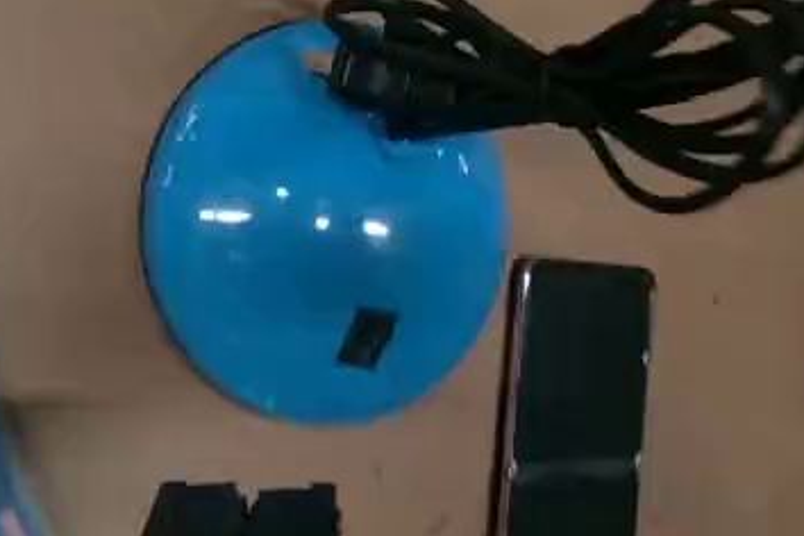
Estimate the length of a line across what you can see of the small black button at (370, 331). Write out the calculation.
Actual size ≈ 2.0 cm
Edge pixels: (356, 366), (380, 310)
Size in pixels = √((380 − 356)² + (366 − 310)²) = 61 px
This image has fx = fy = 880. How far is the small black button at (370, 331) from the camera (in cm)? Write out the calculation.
Distance = focal length × actual size ÷ size in pixels = 880 × 2.0 ÷ 61 = 28.9 cm
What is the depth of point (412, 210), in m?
0.310
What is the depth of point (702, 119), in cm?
39.4
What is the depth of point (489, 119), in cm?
24.3
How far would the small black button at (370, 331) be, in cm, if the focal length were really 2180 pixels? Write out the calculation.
Distance = focal length × actual size ÷ size in pixels = 2180 × 2.0 ÷ 61 = 71.5 cm
